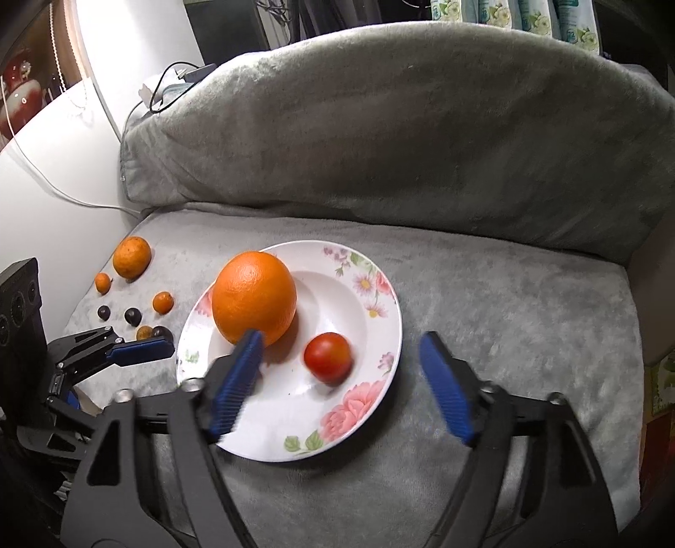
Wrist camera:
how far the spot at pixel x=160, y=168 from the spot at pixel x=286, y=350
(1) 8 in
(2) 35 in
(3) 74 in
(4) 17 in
4

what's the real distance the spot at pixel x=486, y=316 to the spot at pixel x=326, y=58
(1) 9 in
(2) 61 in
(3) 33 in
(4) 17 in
1

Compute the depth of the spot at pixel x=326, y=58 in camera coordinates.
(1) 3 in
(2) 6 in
2

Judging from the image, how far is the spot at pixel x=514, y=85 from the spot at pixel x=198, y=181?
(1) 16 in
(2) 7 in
1

